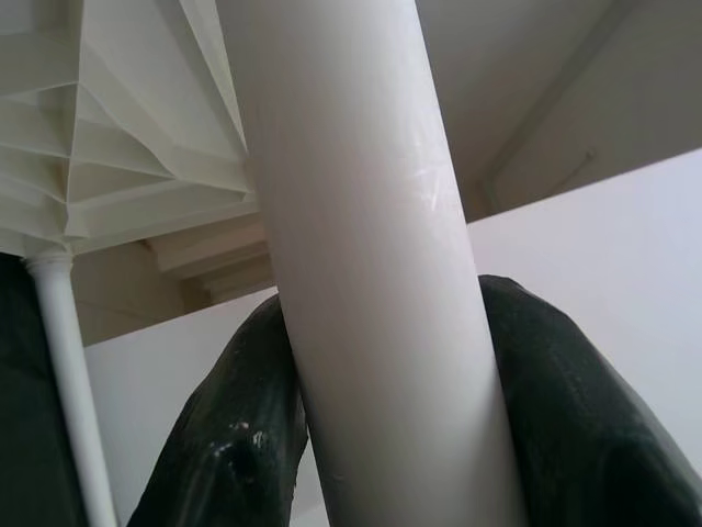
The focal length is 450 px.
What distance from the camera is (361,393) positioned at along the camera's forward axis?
6.4cm

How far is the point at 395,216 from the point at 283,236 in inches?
0.70

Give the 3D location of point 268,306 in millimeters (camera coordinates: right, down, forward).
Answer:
(-15, 9, 84)

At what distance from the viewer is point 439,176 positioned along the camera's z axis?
0.068 m

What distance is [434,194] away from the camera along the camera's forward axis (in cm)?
6.7

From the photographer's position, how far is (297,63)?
2.54 inches

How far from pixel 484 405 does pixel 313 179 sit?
0.041m

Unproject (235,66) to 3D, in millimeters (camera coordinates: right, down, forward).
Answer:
(-18, -30, 72)

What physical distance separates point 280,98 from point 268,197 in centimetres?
1.5

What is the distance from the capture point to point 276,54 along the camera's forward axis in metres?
0.065

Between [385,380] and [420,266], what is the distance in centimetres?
1.7

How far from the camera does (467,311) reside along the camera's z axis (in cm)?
6.7

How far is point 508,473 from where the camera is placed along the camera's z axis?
64 millimetres

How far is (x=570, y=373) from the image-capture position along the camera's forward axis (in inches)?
2.31

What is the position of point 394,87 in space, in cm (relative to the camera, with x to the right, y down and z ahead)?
(0.7, -2.5, 6.5)

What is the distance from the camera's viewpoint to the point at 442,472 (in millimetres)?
62
